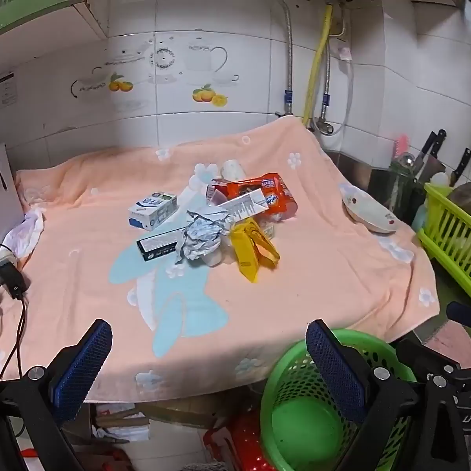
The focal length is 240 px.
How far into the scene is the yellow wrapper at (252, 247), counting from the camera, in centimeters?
The depth is 37.1 cm.
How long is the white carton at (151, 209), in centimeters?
Best guess, 11.7 cm.
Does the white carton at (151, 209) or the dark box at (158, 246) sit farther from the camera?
The white carton.
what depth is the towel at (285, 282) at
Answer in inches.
Its depth is about 15.2 in.
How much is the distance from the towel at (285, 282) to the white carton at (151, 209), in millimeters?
Somewhere around 307 mm.
